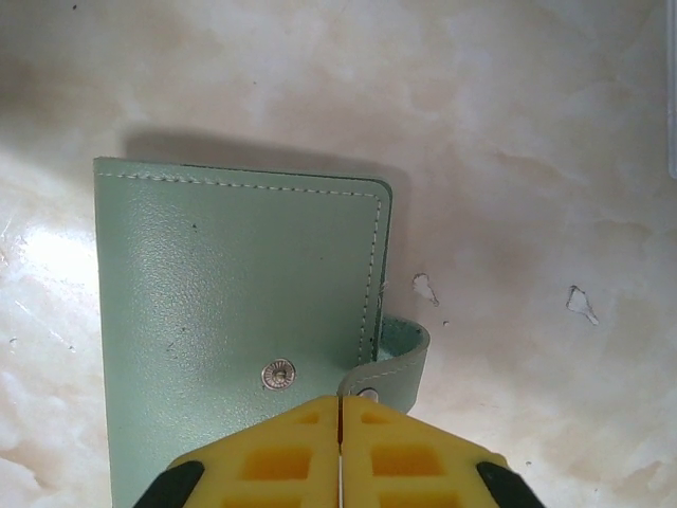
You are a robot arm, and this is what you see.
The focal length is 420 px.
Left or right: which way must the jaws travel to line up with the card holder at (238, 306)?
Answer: Left.
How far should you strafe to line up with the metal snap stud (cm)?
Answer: Left 1.7 cm.
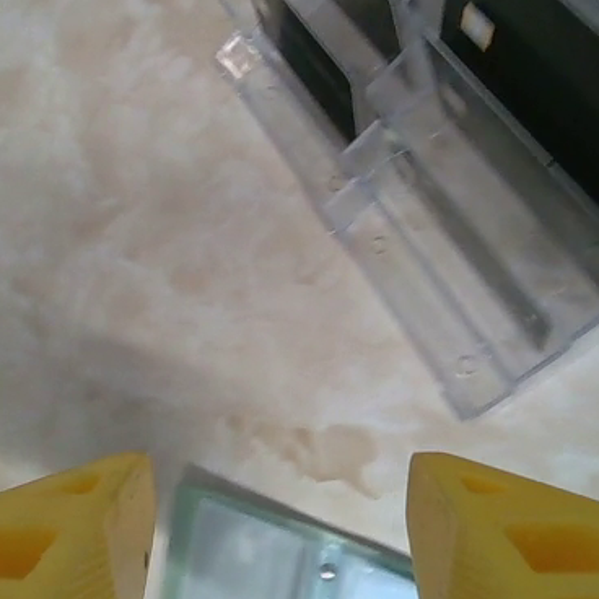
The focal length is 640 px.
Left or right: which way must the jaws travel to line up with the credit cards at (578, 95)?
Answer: Right.
